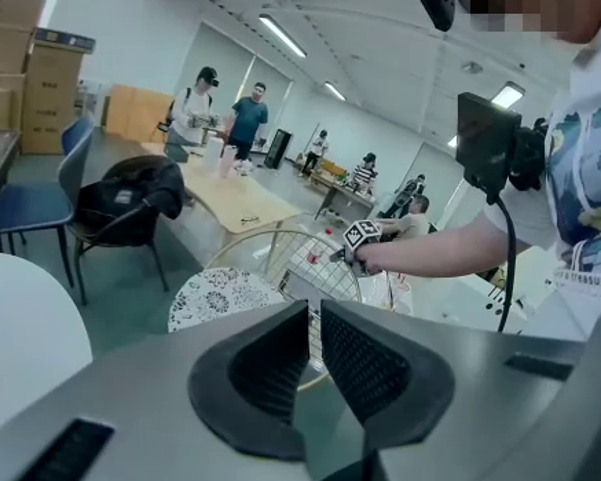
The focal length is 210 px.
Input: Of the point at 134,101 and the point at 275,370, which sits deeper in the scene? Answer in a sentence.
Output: The point at 134,101 is the farther one.
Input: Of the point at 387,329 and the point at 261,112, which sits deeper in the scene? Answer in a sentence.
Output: The point at 261,112 is the farther one.
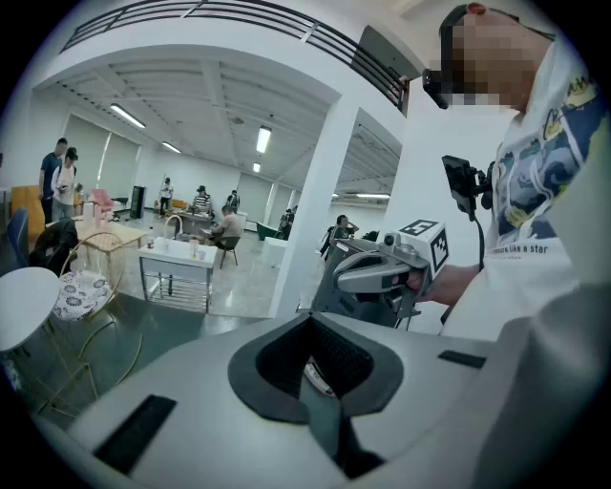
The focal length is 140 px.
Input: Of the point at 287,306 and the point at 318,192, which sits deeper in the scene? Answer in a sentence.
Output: The point at 287,306 is the farther one.
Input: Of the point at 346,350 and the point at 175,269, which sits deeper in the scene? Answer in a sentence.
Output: The point at 175,269 is the farther one.
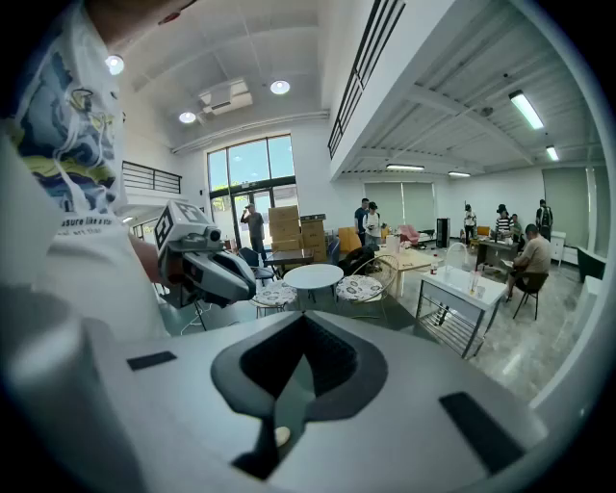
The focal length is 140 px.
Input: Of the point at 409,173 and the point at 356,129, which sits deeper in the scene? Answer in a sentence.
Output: The point at 409,173 is the farther one.
